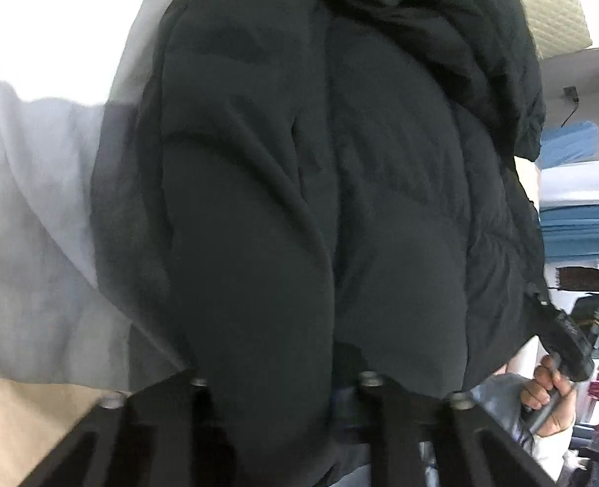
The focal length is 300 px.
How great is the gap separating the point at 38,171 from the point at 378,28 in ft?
0.843

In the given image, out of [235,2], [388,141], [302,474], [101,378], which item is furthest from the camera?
[388,141]

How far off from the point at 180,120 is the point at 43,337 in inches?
4.90

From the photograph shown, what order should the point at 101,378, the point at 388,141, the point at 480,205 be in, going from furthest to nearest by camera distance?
the point at 480,205, the point at 388,141, the point at 101,378

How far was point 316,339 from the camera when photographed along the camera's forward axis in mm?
90

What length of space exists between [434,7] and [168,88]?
0.234 metres

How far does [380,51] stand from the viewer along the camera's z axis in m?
0.204

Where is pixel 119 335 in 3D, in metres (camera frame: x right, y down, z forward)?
(-0.091, 0.048, 0.129)

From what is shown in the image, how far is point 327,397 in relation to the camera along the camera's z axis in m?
0.087

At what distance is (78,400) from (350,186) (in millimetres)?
189

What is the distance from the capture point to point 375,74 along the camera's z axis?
192 millimetres

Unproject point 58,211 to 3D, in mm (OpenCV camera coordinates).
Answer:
(-114, -15, 109)

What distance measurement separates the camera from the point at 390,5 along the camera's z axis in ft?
0.578

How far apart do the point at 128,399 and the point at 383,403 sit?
0.073m

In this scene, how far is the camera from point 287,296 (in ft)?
0.295

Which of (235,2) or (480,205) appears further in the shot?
(480,205)

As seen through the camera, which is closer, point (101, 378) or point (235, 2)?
point (235, 2)

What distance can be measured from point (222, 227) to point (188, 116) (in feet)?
0.137

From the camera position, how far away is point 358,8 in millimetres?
176

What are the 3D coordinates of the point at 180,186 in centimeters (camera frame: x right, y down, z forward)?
(-3.8, -1.8, 9.0)

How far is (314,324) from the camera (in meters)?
0.091

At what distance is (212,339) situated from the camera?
0.281ft

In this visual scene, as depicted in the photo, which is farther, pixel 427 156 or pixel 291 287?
pixel 427 156
